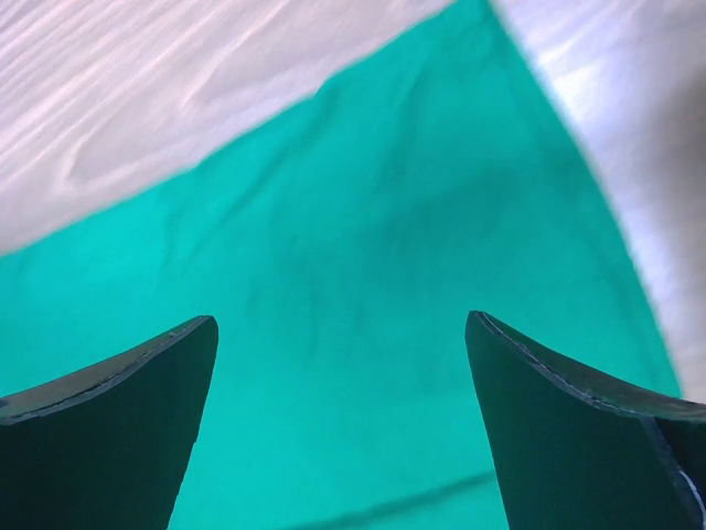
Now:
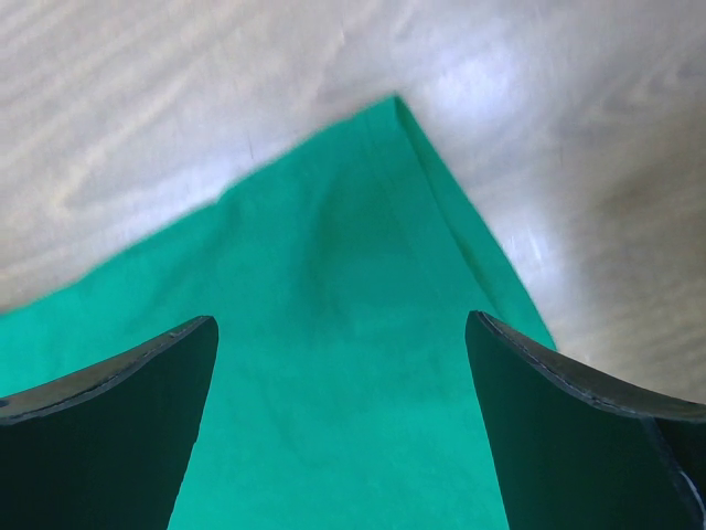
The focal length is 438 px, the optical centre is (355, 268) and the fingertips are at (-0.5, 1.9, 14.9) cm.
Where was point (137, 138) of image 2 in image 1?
[255, 41]
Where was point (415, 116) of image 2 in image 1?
[498, 9]
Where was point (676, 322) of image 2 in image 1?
out of view
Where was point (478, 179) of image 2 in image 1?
[563, 65]
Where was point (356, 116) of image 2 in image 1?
[443, 11]
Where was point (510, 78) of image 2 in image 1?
out of view
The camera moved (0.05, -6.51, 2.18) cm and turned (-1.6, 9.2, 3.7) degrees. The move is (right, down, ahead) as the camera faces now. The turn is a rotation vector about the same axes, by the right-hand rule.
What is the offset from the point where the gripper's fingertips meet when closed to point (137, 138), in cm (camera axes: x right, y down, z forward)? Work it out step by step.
Same point in image 1: (255, 41)
Lens distortion: small
Without the rotation = (255, 41) rotated by (1.6, -9.2, -3.7) degrees = (159, 22)
Shift in y = 22 - 138 = -116 px
Pixels from centre = 22 - 268 = -246 px
Depth = (focal length * move down - pixels from centre * move ahead) / shift = (438 * (-6.51) - (-246) * 2.18) / (-116) = (-2851.38 - (-536.28)) / (-116) = -2315.1 / (-116) = 20.0 cm
Right of the camera = (x - centre x) * depth / focal length = (137 - 355) * 20.0 / 438 = -10.0 cm
Down from the camera = (y - centre y) * depth / focal length = (138 - 268) * 20.0 / 438 = -5.9 cm
Offset = (right, down, depth) - fingertips = (-10.0, -5.9, 20.0) - (-0.5, 1.9, 14.9) = (-9.5, -7.8, 5.1) cm
Between the fingers? no
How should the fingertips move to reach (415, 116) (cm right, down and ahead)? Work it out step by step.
Same point in image 1: (498, 9)
Lens distortion: small
Without the rotation = (498, 9) rotated by (1.6, -9.2, -3.7) degrees = (408, -5)
Shift in y = -5 - 116 = -121 px
Pixels from centre = -5 - 268 = -273 px
Depth = (focal length * move down - pixels from centre * move ahead) / shift = (438 * (-6.51) - (-273) * 2.18) / (-121) = (-2851.38 - (-595.14)) / (-121) = -2256.24 / (-121) = 18.6 cm
Right of the camera = (x - centre x) * depth / focal length = (415 - 355) * 18.6 / 438 = 2.5 cm
Down from the camera = (y - centre y) * depth / focal length = (116 - 268) * 18.6 / 438 = -6.5 cm
Offset = (right, down, depth) - fingertips = (2.5, -6.5, 18.6) - (-0.5, 1.9, 14.9) = (3.0, -8.4, 3.7) cm
Between the fingers? no
